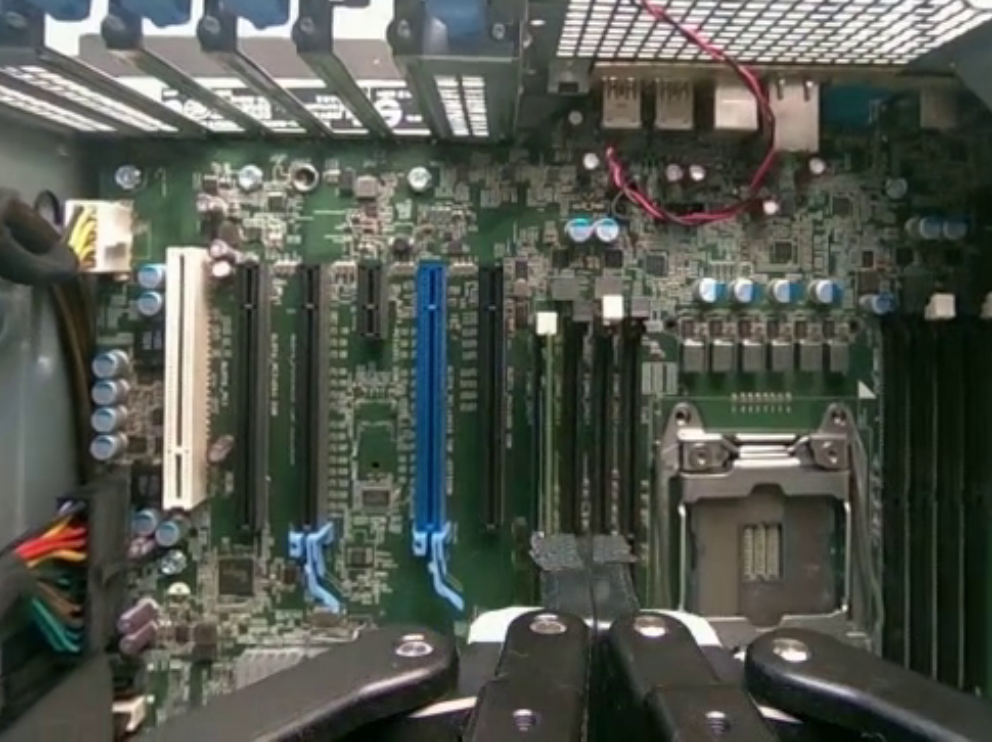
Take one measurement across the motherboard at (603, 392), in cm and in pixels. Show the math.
True size ≈ 27.2 cm
Edge pixels: (101, 436), (879, 368)
Size in pixels = √((879 − 101)² + (436 − 368)²) = 781 px
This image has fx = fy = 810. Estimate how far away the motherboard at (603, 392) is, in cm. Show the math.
Distance = focal length × true size / size in pixels = 810 × 27.2 / 781 = 28.2 cm
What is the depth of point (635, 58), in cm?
25.3
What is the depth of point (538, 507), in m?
0.280
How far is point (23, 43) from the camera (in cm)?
17.2
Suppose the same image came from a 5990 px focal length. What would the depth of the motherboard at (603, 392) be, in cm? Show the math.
Distance = focal length × true size / size in pixels = 5990 × 27.2 / 781 = 208.6 cm
